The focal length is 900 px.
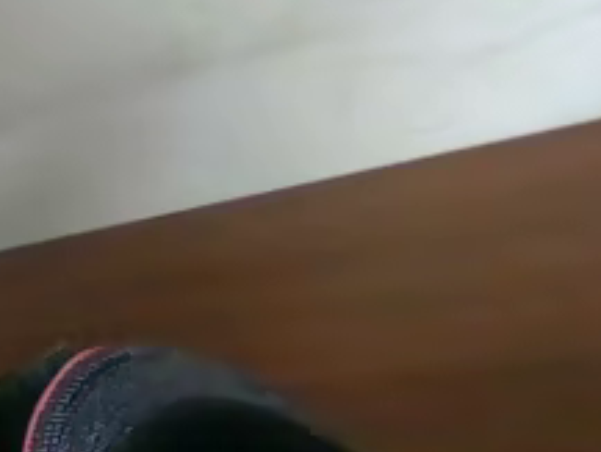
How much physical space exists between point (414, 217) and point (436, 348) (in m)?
0.093

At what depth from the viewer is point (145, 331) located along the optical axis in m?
0.584

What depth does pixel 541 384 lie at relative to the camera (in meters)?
0.474

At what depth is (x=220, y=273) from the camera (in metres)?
0.592

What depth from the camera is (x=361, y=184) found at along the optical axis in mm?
597

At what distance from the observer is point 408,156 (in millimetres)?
590

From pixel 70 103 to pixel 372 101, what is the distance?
0.188 meters

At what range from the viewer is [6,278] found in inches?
26.22

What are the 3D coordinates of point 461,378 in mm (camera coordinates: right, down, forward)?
(81, 79, 490)

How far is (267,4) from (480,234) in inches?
7.04

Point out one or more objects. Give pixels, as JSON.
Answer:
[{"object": "grey waistband", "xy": [81, 422]}]

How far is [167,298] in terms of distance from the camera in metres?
0.596

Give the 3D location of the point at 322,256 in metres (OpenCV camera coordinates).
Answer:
(0.011, 0.019, 0.571)

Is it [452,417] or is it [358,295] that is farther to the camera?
[358,295]

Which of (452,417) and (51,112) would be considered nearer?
(452,417)

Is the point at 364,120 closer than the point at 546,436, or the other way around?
the point at 546,436

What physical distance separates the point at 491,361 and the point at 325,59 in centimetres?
19.0

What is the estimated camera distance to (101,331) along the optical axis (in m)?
0.598
